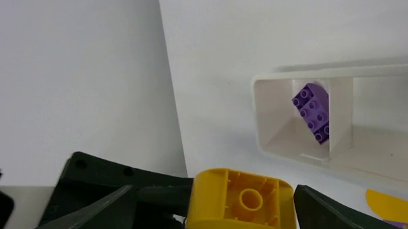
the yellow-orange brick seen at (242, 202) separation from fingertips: 17 mm
